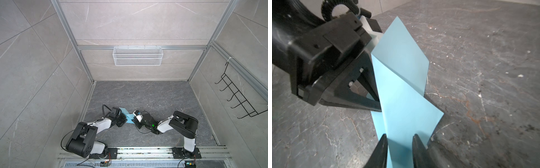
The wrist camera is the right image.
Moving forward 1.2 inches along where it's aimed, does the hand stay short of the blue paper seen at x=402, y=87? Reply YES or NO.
YES

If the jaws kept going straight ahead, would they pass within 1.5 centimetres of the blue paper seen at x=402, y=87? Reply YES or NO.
NO

